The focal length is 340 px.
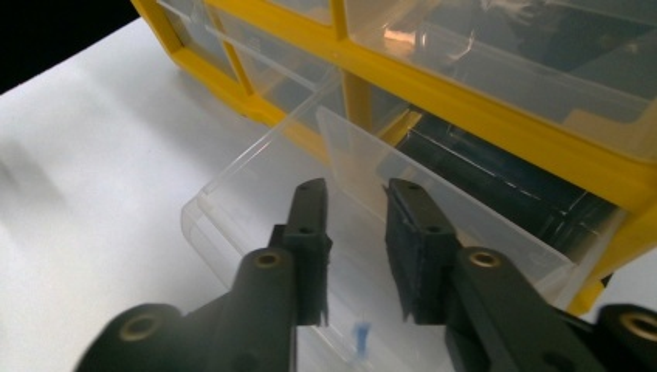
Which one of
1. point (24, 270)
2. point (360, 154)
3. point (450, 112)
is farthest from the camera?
point (24, 270)

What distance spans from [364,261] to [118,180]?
0.220 meters

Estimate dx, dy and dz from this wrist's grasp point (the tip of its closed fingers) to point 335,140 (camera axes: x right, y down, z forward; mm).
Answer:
(-5, -28, 52)

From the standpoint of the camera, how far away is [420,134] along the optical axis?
23.6 centimetres

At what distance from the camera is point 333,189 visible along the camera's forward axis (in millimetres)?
243

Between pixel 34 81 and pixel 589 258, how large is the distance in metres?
0.529

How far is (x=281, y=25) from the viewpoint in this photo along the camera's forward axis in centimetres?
16.2

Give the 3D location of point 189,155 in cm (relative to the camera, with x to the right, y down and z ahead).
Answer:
(-11.8, -2.5, 28.8)

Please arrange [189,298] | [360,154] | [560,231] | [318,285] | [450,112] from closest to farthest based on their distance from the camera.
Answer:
[318,285] → [450,112] → [360,154] → [560,231] → [189,298]

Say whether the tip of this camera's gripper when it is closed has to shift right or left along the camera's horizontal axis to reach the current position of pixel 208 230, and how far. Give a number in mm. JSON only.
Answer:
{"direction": "left", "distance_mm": 52}

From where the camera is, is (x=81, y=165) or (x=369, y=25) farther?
(x=81, y=165)

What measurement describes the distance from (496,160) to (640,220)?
0.438 feet

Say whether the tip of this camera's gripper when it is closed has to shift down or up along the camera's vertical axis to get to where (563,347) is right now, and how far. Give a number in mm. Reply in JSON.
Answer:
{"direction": "down", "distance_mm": 17}

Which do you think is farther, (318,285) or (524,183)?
(524,183)

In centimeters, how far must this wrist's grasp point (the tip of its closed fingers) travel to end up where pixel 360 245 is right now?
11.1

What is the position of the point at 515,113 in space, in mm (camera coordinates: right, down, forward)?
(60, -23, 106)

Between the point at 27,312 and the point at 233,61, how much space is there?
0.227 metres

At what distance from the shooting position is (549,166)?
105 millimetres

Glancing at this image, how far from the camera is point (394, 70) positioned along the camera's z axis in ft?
0.424

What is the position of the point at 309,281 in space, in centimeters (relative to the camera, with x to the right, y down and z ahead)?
(-0.4, 2.3, 8.0)

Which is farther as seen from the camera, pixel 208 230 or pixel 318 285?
pixel 208 230

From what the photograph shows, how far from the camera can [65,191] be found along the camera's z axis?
11.31 inches

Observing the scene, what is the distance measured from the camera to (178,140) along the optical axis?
30.0cm

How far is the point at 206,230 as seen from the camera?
123 millimetres

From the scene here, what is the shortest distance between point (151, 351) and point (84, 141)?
342mm

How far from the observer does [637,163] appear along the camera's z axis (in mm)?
89

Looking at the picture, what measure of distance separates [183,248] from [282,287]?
0.658ft
